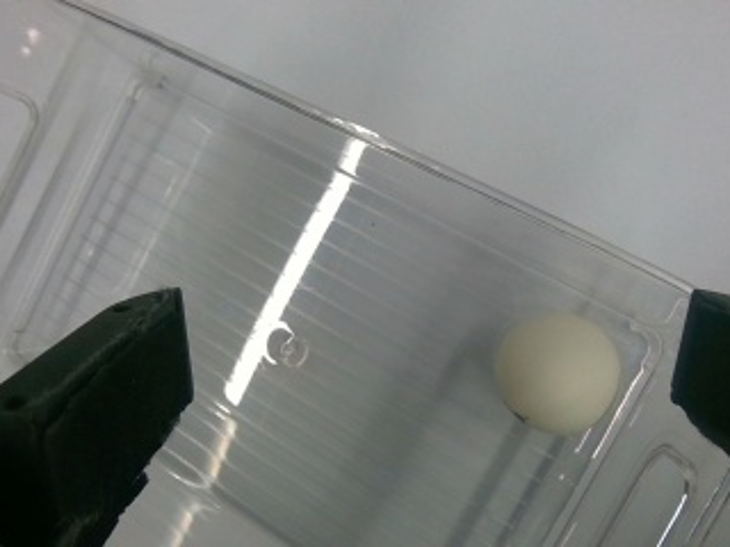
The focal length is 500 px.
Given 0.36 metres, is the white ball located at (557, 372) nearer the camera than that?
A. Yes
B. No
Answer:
A
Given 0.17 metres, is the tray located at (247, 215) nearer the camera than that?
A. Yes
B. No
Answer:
B
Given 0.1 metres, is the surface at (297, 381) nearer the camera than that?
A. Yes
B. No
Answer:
B
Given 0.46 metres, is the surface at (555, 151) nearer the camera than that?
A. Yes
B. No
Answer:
A
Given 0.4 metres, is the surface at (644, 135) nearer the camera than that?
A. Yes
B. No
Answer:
A
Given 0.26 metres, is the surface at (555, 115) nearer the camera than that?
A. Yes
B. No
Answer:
A
